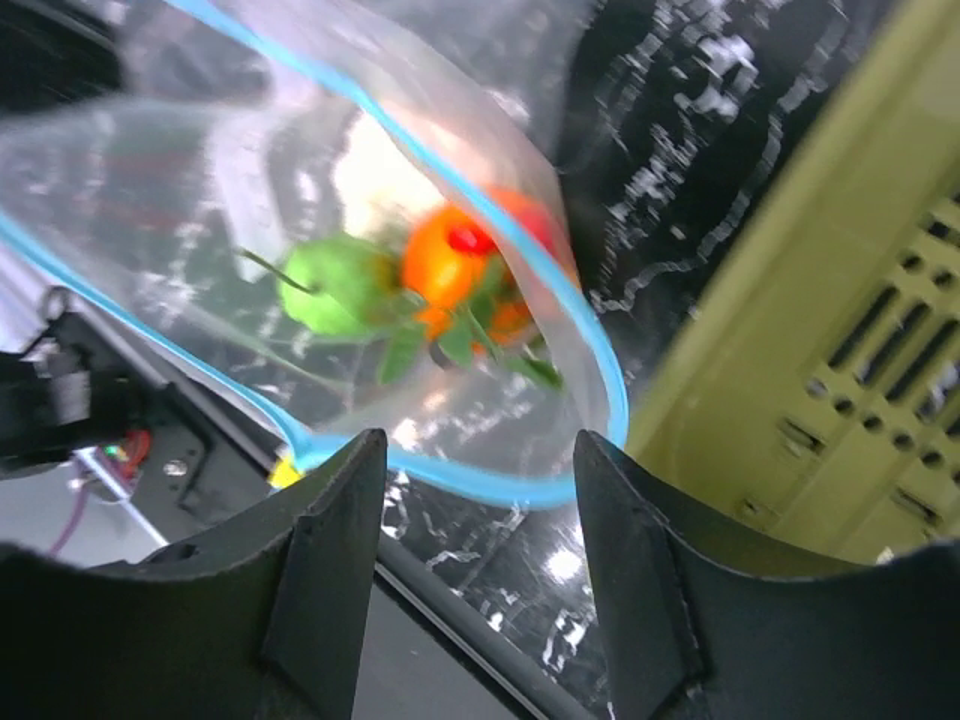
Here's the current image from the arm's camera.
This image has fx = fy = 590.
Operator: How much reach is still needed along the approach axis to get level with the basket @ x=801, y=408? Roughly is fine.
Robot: 10 cm forward.
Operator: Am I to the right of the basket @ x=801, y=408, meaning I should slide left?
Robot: Nope.
